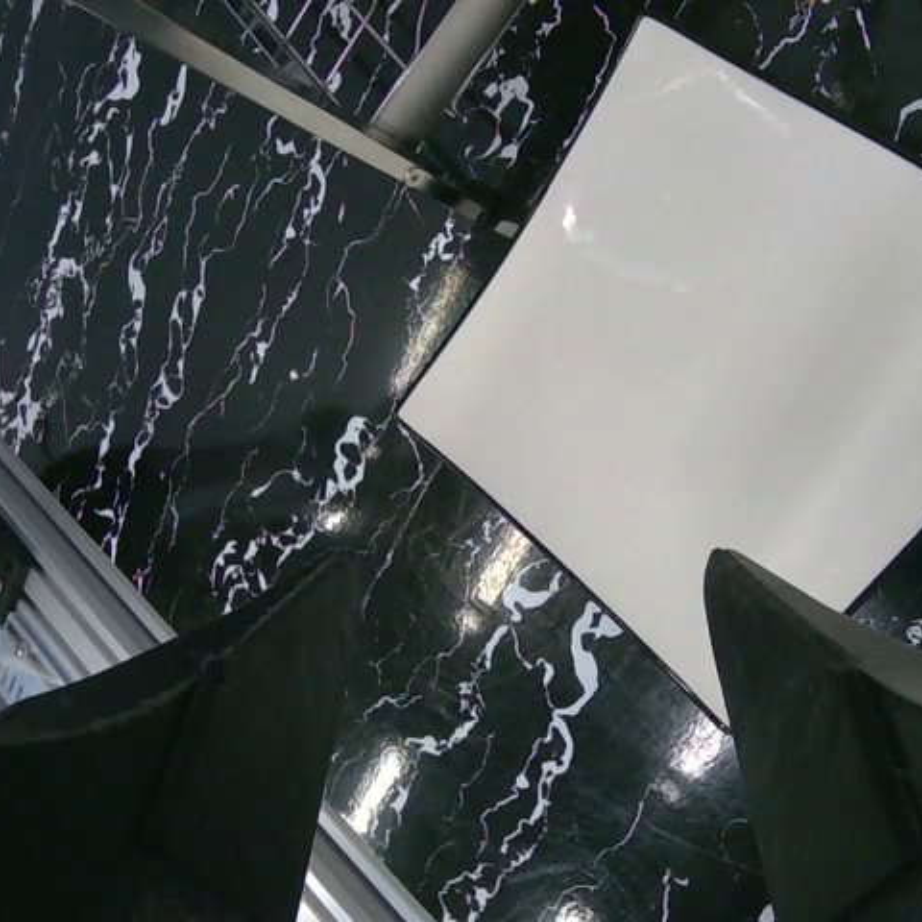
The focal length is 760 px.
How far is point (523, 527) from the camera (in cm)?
34.8
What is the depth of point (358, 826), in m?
0.42
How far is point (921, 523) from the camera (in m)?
0.27
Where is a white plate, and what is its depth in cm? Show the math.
Location: (752, 337)
Opposite edges: (546, 546), (889, 154)
Apparent size = sqrt((889 - 546)**2 + (546 - 154)**2) = 521 px
True size ~ 20.5 cm
Distance from the camera = focal length * true size / apparent size = 760 * 20.5 / 521 = 29.9 cm
